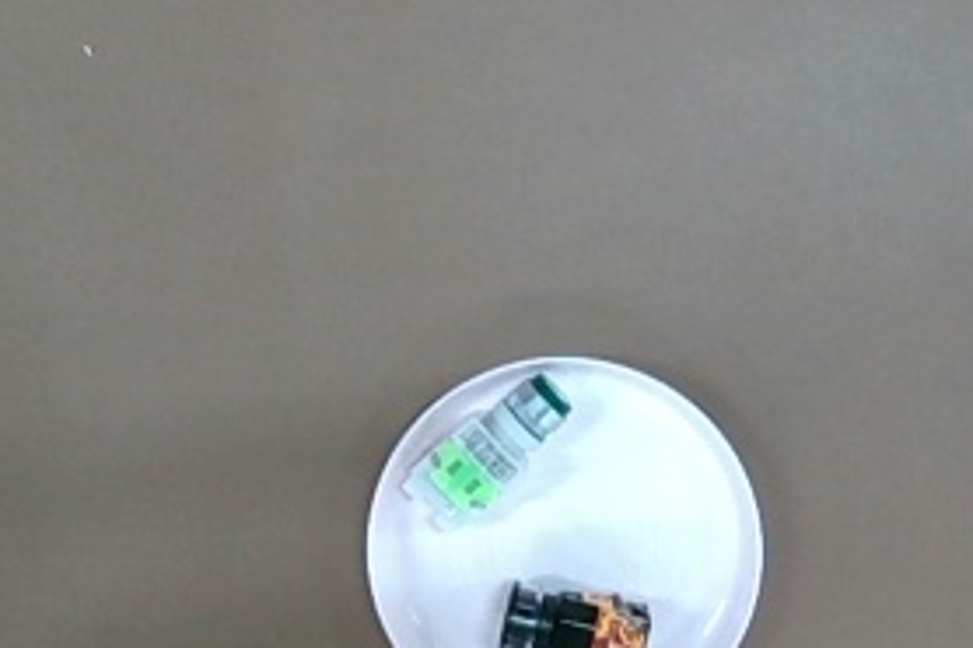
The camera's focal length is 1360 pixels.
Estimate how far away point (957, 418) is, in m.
0.636
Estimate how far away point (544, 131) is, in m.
0.625
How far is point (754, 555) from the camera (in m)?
0.633
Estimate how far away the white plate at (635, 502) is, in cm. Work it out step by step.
Physical span ≈ 18.4 cm
Edges: (369, 551), (761, 551)
Apparent span = 761 − 369 = 392 px
Depth = focal length × physical span / apparent span = 1360 × 18.4 / 392 = 63.8 cm
